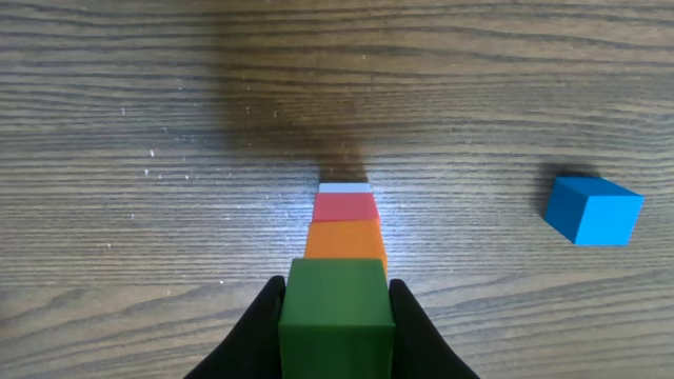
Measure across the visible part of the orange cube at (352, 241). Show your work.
True span: about 2.6 cm
Edge pixels: (309, 234), (384, 246)
Span in the image = sqrt((384 - 309)^2 + (246 - 234)^2) = 76 px
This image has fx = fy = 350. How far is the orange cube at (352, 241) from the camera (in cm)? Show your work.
Distance = focal length * true span / span in the image = 350 * 2.6 / 76 = 12.0 cm
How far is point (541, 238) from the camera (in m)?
0.192
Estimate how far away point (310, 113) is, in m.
0.167
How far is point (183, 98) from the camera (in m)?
0.164
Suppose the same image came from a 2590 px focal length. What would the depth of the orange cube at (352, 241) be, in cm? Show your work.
Distance = focal length * true span / span in the image = 2590 * 2.6 / 76 = 88.6 cm
